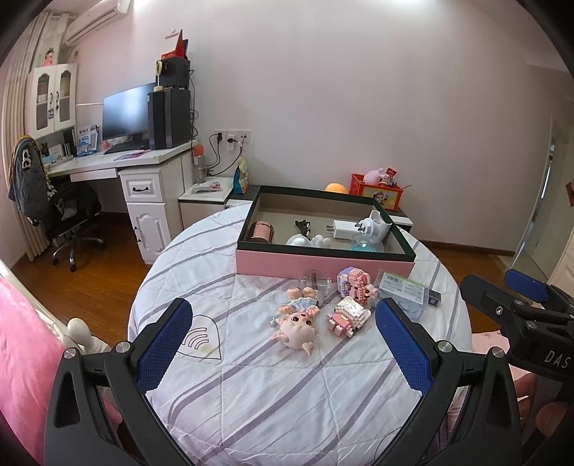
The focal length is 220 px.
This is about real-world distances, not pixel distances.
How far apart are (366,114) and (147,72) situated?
1.645 m

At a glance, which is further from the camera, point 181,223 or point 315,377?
point 181,223

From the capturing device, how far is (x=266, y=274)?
33.1 cm

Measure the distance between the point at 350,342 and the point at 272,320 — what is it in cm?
10.1

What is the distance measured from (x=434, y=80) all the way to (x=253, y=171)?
5.220ft

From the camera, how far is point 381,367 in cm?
20.6

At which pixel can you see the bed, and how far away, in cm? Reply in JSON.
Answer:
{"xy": [273, 394], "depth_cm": 17.9}

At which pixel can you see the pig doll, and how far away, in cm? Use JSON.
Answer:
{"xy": [296, 328], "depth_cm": 22.1}

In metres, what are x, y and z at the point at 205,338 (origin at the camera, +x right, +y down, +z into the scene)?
(-0.089, 0.120, 0.227)

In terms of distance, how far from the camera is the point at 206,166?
58.31 inches

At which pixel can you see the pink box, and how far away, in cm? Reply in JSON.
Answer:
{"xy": [323, 262], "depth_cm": 31.5}

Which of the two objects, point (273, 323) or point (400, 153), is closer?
point (273, 323)

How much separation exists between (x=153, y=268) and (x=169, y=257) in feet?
0.122

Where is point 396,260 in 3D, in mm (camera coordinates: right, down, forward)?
(178, 38, 310)

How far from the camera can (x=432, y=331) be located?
0.242 m

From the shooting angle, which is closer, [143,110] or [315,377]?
[315,377]

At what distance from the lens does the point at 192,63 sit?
3.561 feet

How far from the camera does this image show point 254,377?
0.194 metres

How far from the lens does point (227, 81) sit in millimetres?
1177

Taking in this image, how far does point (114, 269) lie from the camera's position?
1226 mm
